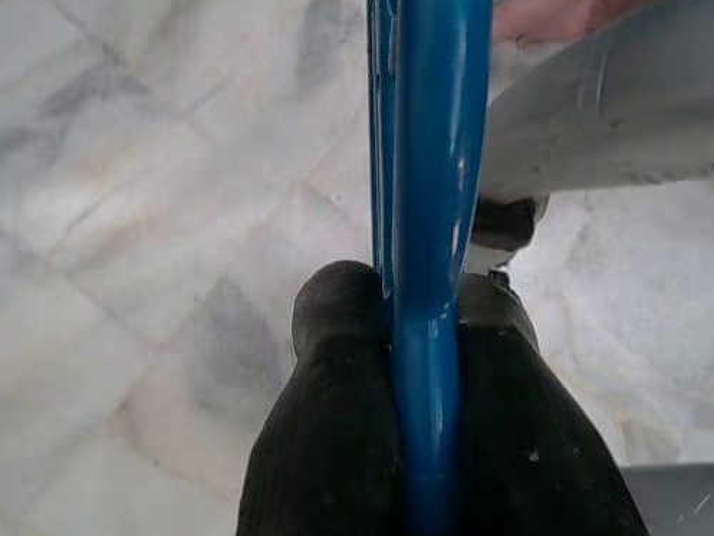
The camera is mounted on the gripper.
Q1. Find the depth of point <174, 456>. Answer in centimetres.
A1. approximately 76cm

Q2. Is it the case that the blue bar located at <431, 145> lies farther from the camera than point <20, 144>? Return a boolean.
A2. false

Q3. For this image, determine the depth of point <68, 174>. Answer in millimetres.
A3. approximately 811mm

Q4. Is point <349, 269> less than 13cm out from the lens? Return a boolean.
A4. true

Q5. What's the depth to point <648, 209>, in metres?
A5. approximately 0.93m

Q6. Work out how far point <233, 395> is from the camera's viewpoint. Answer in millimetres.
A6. approximately 782mm

